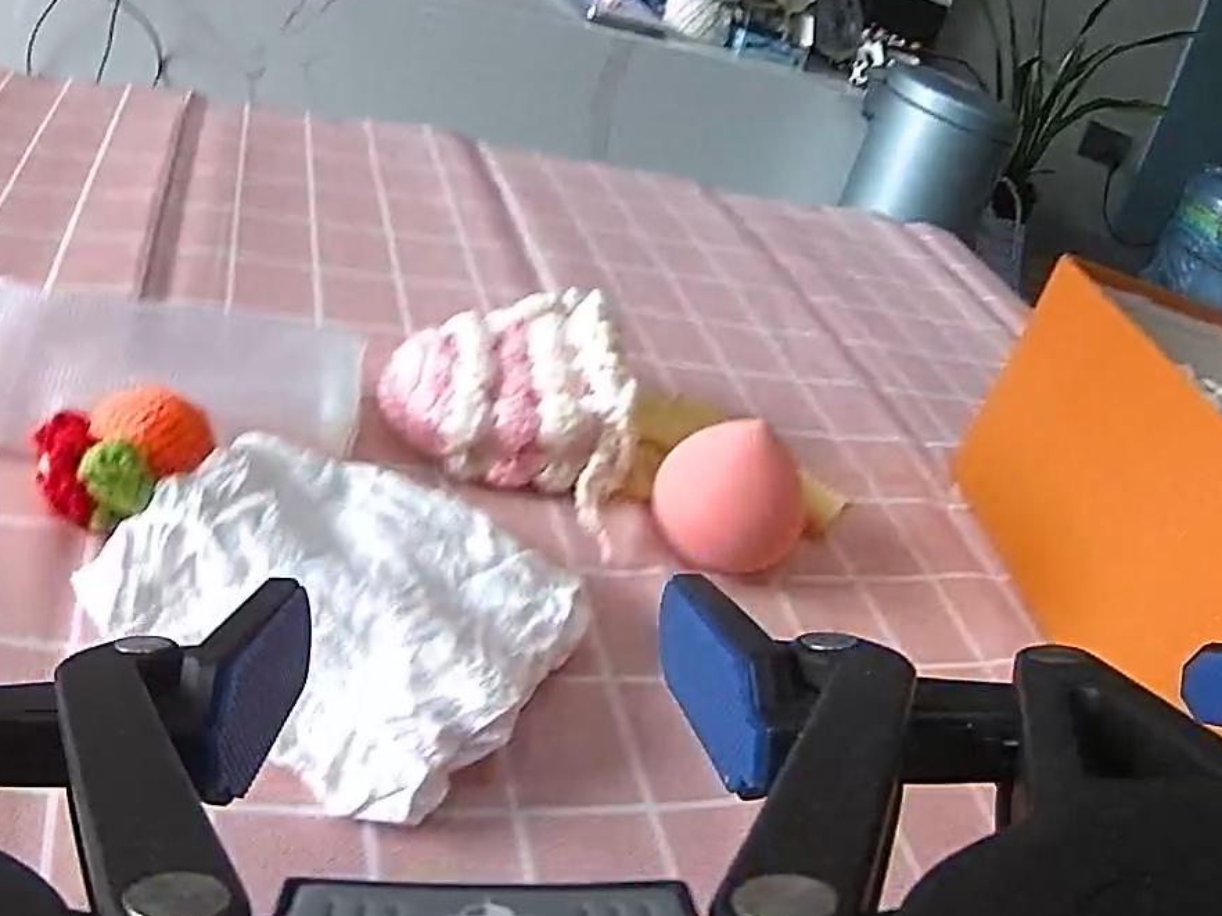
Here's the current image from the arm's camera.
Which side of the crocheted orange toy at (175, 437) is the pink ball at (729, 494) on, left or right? Right.
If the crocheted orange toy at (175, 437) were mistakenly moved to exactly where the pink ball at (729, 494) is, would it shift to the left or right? Right.
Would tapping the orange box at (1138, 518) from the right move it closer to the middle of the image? Yes.
